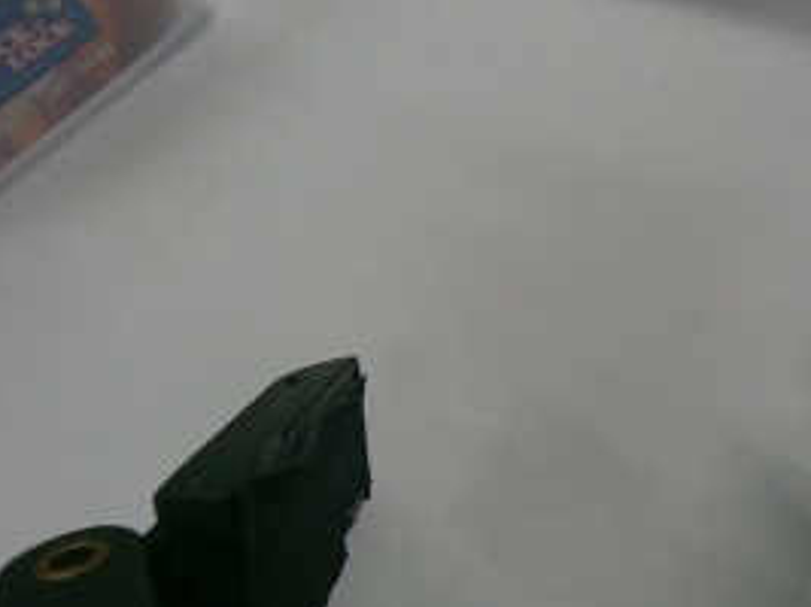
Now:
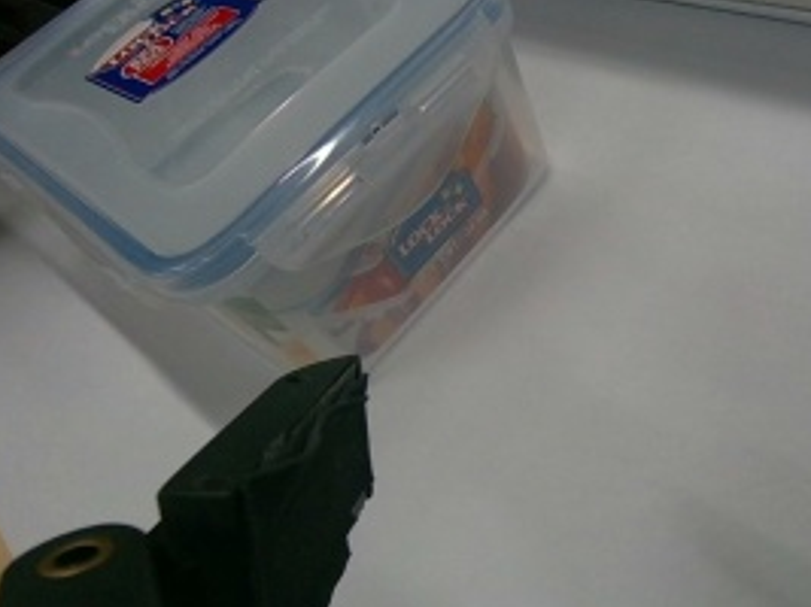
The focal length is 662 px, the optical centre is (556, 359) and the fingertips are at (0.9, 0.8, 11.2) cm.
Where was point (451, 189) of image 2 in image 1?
[41, 1]
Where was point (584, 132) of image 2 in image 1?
out of view
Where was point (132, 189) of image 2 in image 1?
out of view
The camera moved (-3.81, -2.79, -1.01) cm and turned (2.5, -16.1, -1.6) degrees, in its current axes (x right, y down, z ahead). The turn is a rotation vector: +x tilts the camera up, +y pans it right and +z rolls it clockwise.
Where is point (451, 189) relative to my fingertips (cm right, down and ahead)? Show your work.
Match in image 1: (41, 1)
Lens distortion: small
Without the rotation = (41, 1) rotated by (-2.5, 16.1, 1.6) degrees = (306, 77)
Disparity in x = 306 - 451 = -145 px
Pixels from centre = 306 - 556 = -250 px
Depth = (focal length · move right - pixels from centre · move ahead) / disparity = (662 · (-3.81) - (-250) · (-1.01)) / (-145) = (-2522.22 - 252.5) / (-145) = -2774.72 / (-145) = 19.1 cm
Right of the camera = (x - centre x) · depth / focal length = (451 - 556) · 19.1 / 662 = -3.0 cm
Down from the camera = (y - centre y) · depth / focal length = (189 - 359) · 19.1 / 662 = -4.9 cm
From the fingertips = (right, down, depth) - fingertips = (-3.0, -4.9, 19.1) - (0.9, 0.8, 11.2) = (-3.9, -5.7, 7.9) cm
Would the fingertips close on that exact spot? no
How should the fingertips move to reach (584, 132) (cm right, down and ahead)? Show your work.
Match in image 1: out of view, so can't triangulate
Estimated depth ≈ 22.9 cm
Right of the camera = (x - centre x) · depth / focal length = (584 - 556) · 22.9 / 662 = 1.0 cm
Down from the camera = (y - centre y) · depth / focal length = (132 - 359) · 22.9 / 662 = -7.9 cm
From the fingertips = (right, down, depth) - fingertips = (1.0, -7.9, 22.9) - (0.9, 0.8, 11.2) = (0.1, -8.7, 11.7) cm
Would the fingertips close on that exact spot? no
